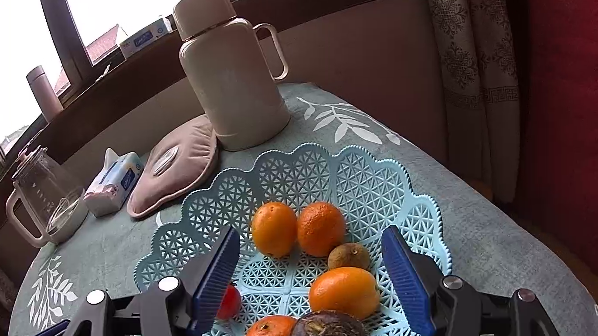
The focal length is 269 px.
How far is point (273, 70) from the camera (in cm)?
61.9
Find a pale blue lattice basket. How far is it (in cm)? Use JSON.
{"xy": [355, 178], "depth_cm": 20.6}
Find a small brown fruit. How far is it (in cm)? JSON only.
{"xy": [348, 257], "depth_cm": 16.5}
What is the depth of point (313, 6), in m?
0.588
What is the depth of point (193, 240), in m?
0.215
